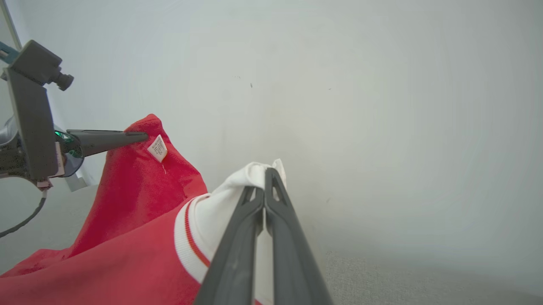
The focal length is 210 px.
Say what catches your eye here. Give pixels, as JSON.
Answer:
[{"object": "white sleeve cuff", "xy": [225, 187]}]

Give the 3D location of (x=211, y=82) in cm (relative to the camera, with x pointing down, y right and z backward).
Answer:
(-15.6, -13.7, -47.3)

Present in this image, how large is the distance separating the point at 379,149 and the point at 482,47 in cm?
20.2

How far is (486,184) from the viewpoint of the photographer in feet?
1.088

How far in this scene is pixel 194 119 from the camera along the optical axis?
535 millimetres

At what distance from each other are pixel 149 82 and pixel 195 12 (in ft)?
0.764

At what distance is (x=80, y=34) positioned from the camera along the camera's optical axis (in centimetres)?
57.3

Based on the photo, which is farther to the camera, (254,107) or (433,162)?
(254,107)

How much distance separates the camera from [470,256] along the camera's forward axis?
15.11 inches

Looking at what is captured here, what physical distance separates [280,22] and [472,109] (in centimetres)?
34.0

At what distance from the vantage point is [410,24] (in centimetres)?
30.1

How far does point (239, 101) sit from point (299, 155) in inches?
7.02

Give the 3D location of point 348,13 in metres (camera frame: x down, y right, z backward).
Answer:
(-0.219, 0.123, -0.325)

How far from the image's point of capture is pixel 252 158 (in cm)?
50.7

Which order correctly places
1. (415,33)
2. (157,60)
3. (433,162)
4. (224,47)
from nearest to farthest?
1. (415,33)
2. (433,162)
3. (224,47)
4. (157,60)

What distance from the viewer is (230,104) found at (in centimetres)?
47.4

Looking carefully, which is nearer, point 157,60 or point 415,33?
point 415,33

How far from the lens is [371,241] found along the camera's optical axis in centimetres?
46.1
